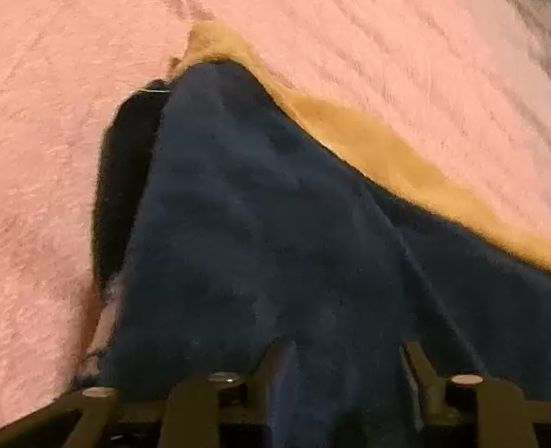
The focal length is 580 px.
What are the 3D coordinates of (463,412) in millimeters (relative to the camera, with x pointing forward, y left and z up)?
(96, -33, -34)

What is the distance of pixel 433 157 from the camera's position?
0.454 meters

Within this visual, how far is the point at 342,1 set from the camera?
53.9 cm

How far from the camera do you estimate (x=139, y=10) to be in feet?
1.128

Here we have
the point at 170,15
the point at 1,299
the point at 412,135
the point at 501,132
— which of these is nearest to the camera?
the point at 1,299

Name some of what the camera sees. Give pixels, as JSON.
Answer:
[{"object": "fleecy navy garment", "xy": [278, 224]}]

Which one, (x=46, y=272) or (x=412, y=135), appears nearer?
(x=46, y=272)

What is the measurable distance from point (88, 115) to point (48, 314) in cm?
11.2

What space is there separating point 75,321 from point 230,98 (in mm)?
107

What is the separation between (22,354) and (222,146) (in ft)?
0.323

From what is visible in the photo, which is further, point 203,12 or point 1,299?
point 203,12

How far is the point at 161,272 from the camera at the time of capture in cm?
15.0

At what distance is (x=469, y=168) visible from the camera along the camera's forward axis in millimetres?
480

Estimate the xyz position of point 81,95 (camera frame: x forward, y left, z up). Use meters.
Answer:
(0.264, 0.096, 0.062)

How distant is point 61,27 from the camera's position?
286 mm

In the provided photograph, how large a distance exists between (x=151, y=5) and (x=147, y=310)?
276 millimetres

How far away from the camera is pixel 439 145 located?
476mm

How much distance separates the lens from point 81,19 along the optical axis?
302mm
